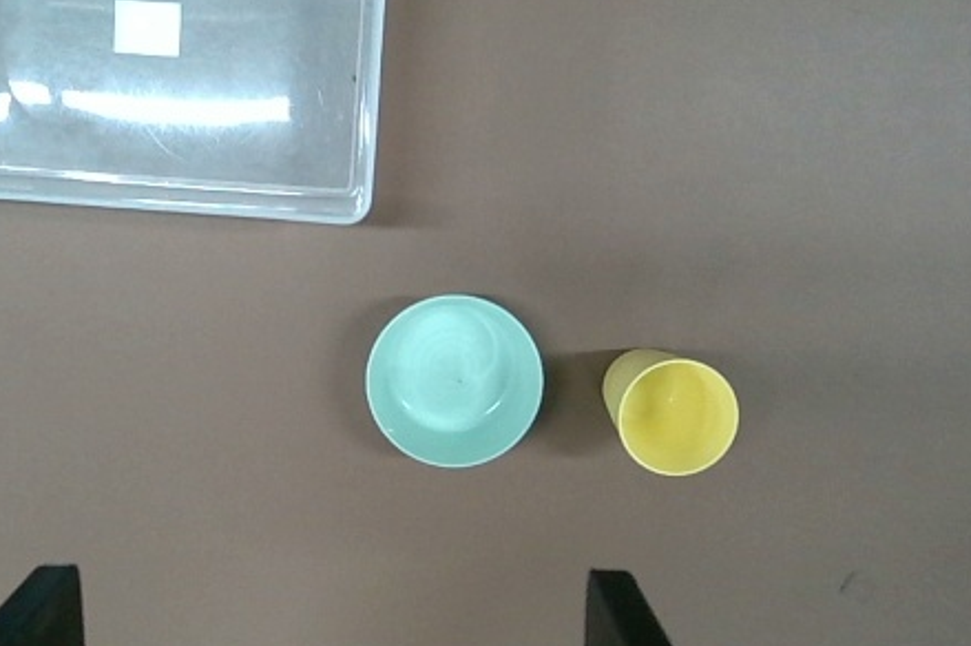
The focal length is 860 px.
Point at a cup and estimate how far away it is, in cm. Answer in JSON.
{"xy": [673, 408], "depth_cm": 60.4}
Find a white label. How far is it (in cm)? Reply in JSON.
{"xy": [147, 23], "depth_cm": 58.4}
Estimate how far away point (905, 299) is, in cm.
61.0
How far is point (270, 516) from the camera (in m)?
0.633
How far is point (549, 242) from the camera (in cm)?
60.5
